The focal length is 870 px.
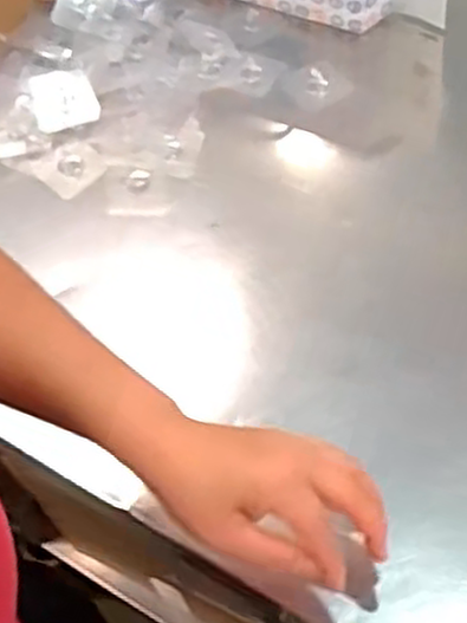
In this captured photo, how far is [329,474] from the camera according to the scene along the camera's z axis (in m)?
0.488

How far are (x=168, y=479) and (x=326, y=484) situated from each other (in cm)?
8.6

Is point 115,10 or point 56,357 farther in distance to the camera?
point 115,10

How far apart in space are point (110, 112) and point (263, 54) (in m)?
0.171

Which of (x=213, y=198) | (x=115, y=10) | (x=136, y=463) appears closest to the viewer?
(x=136, y=463)

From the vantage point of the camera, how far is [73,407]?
1.602 feet

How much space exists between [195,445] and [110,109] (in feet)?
1.448

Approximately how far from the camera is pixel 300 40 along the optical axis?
0.889 meters

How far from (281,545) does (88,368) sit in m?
0.142

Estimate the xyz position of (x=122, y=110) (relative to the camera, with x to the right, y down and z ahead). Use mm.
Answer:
(-101, -185, 815)

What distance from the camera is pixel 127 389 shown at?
19.35 inches

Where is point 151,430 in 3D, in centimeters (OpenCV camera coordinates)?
(-4.3, 6.4, 47.9)

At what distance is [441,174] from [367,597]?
40.7 centimetres

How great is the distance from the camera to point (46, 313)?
490mm

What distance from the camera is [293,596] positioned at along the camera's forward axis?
0.559 m

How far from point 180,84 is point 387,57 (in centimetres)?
21.6

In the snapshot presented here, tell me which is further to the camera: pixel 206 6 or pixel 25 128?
pixel 206 6

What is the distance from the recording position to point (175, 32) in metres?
0.891

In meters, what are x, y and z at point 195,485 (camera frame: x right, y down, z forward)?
(-0.019, 0.092, 0.468)

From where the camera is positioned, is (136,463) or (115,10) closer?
(136,463)

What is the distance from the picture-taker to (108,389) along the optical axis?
488 mm

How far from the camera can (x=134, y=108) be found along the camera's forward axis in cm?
81.5

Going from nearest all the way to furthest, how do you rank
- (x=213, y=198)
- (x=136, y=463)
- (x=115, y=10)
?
(x=136, y=463)
(x=213, y=198)
(x=115, y=10)
